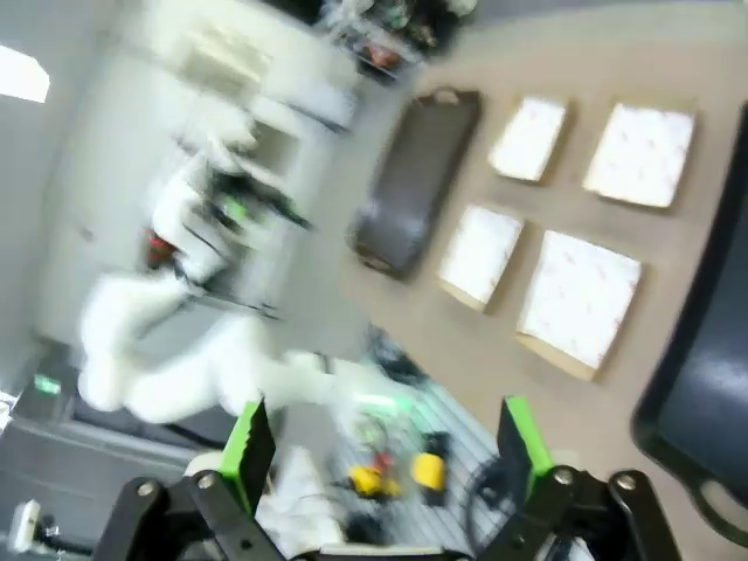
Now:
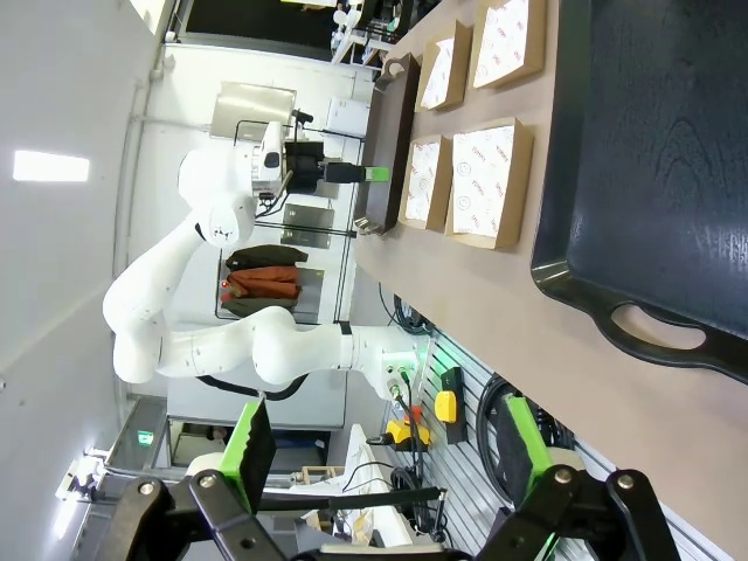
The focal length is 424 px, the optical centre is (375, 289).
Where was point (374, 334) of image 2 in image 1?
[353, 374]
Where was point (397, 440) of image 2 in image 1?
[365, 488]
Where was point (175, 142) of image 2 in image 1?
[141, 83]
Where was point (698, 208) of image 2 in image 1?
out of view
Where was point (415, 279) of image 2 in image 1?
[439, 349]
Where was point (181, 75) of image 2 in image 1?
[166, 15]
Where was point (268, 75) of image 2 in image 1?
[252, 37]
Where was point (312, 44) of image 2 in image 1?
[305, 18]
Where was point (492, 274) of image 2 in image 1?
[558, 391]
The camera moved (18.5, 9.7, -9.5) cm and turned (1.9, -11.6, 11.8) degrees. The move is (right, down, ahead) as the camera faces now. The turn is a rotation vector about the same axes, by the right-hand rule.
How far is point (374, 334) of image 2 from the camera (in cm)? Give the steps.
Match in image 1: (353, 374)
Lens distortion: small
Corrected for the turn = (353, 374) rotated by (-1.9, 11.6, -11.8) degrees = (459, 384)
Disparity in x = 459 - 374 = 85 px
Pixels from centre = 459 - 375 = 84 px
Depth = (focal length * move right - pixels from centre * move ahead) / disparity = (424 * 18.5 - 84 * (-9.5)) / 85 = (7844 - (-798)) / 85 = 8642 / 85 = 101.7 cm
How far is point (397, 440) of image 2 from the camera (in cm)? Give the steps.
Match in image 1: (365, 488)
Lens distortion: too large to triangulate
Depth ≈ 91.3 cm
